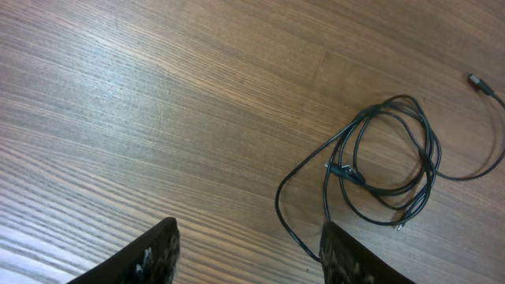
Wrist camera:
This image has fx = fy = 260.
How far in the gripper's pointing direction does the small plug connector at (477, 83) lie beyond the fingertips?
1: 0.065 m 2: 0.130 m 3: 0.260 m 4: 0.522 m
3: 0.260 m
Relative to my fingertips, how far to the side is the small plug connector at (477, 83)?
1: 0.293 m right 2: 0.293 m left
1: 0.293 m right
